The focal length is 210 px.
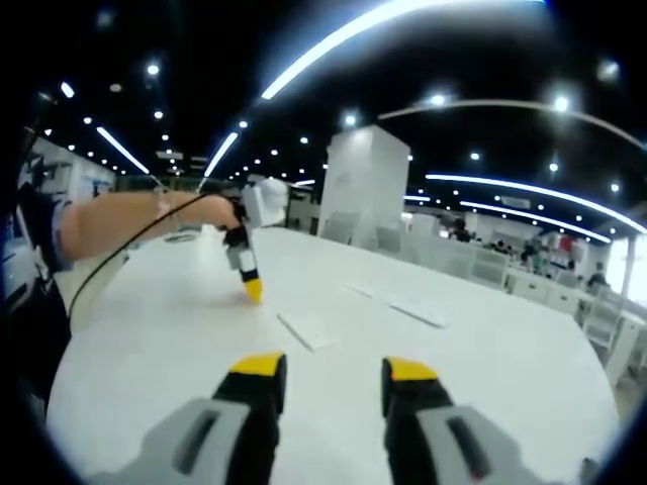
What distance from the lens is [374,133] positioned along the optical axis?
2.860 metres

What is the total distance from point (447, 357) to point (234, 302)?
1.159ft

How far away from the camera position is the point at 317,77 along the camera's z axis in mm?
2010

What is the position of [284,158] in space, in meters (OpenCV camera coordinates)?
(-1.185, -2.536, 4.891)

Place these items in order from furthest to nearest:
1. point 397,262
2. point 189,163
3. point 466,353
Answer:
point 189,163
point 397,262
point 466,353

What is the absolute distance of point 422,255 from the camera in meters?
1.150

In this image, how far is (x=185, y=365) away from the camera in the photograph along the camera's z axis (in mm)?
167

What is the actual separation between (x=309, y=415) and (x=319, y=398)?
0.024m

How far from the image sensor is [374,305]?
409mm

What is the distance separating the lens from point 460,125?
247.0 cm

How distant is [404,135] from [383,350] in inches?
157.57

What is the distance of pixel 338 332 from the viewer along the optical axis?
0.970 feet

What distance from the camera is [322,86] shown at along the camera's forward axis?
2201 mm

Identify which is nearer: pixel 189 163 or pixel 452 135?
pixel 452 135

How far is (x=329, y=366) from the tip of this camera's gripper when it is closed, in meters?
0.116

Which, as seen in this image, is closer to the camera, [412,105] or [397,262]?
[397,262]

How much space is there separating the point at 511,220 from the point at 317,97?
5.468m

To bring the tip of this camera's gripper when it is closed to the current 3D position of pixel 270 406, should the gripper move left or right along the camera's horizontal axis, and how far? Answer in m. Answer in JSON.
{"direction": "left", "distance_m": 0.034}

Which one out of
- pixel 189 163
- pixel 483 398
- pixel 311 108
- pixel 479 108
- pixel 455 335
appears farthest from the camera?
pixel 189 163

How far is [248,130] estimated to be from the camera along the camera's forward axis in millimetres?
3512

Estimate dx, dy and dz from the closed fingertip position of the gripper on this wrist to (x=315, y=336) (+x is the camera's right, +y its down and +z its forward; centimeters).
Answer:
(-3.2, 5.4, 15.0)

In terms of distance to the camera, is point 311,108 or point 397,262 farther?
point 311,108

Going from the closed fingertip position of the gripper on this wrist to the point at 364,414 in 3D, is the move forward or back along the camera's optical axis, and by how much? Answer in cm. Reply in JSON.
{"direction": "forward", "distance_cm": 2.4}

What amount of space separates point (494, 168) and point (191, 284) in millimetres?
5244

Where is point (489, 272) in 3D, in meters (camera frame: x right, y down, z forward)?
(1.493, 0.139, 1.589)

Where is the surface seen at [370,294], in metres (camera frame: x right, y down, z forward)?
(0.090, 0.084, 0.473)

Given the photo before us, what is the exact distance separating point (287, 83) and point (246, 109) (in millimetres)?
1331
